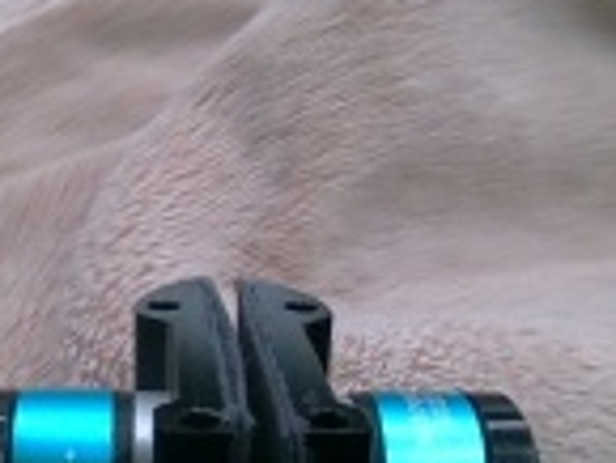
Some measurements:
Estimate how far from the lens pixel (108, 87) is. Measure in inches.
about 12.0 in
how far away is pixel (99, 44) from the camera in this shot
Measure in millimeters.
about 319 mm
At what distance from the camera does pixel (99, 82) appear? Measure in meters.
about 0.306 m
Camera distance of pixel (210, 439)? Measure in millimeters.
about 79 mm
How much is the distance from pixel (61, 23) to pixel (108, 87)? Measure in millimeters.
about 36 mm
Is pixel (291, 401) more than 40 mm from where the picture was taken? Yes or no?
yes
